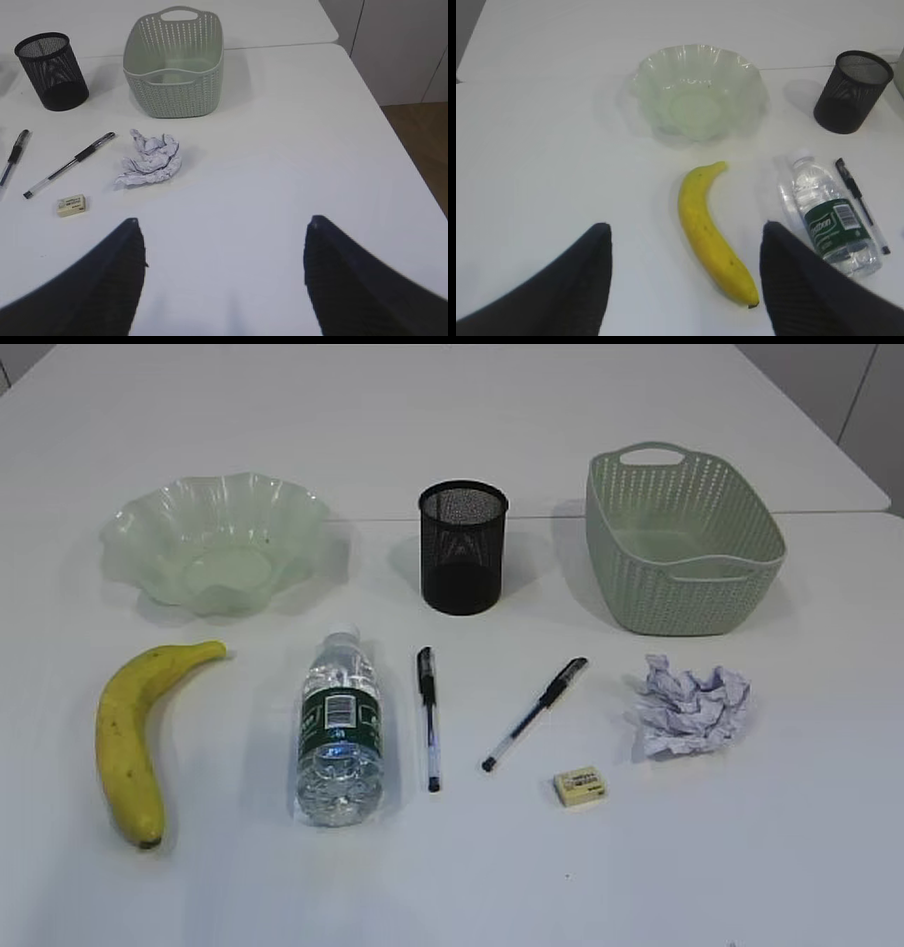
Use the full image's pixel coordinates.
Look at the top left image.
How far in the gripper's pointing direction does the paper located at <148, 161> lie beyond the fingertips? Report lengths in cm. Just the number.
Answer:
32.7
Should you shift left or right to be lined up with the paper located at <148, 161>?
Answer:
left
